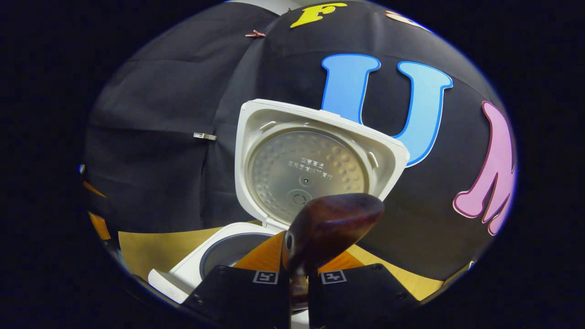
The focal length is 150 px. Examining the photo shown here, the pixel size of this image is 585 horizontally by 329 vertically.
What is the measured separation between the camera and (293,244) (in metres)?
0.07

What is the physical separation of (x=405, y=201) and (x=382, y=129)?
0.738ft

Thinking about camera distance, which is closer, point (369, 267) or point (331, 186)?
point (369, 267)

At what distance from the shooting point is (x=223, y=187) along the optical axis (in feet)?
2.03

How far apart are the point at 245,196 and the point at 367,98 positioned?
0.33 meters

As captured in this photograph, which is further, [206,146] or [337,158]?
[206,146]

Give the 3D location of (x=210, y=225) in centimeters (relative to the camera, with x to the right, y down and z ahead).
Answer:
(-46.7, 36.1, 67.5)

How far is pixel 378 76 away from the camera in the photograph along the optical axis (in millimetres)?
205

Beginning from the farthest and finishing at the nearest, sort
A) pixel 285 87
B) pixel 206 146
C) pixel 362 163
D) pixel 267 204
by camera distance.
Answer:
1. pixel 206 146
2. pixel 285 87
3. pixel 267 204
4. pixel 362 163

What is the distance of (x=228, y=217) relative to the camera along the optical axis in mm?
663

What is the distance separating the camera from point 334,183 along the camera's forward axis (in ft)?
0.67

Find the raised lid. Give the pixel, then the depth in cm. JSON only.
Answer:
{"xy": [311, 169], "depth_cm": 20.5}

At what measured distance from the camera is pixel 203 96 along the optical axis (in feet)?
1.40

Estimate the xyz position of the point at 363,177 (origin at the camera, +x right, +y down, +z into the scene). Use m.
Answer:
(0.094, 0.014, 0.185)

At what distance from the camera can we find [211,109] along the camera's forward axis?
486 mm

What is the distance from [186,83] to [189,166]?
0.41 meters

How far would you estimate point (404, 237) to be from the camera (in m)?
0.30

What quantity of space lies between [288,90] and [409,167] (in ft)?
1.34
